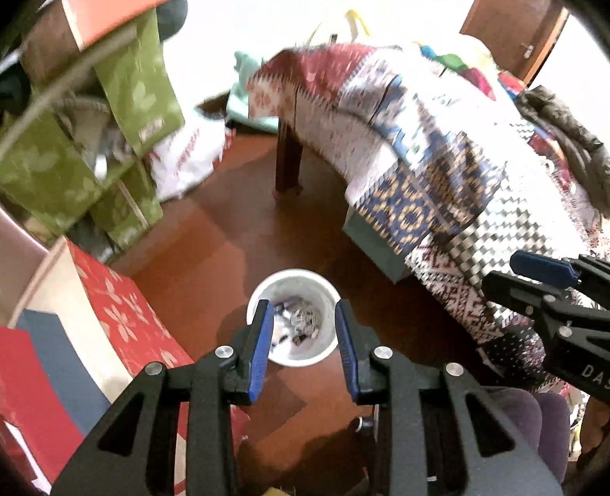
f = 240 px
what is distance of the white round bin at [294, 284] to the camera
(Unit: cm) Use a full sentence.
Along the camera's viewing axis, the white round bin at [294, 284] is 52 centimetres out.
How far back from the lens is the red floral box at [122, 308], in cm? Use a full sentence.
The z-distance from the camera to the red floral box at [122, 308] is 37 centimetres.
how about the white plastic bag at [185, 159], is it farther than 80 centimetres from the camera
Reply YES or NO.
NO
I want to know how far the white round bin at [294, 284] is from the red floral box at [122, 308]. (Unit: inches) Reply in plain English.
Straight-line distance, the white round bin at [294, 284] to the red floral box at [122, 308]: 15 inches.
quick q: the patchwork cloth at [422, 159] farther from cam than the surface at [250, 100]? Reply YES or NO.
NO
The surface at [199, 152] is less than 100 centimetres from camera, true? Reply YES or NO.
YES
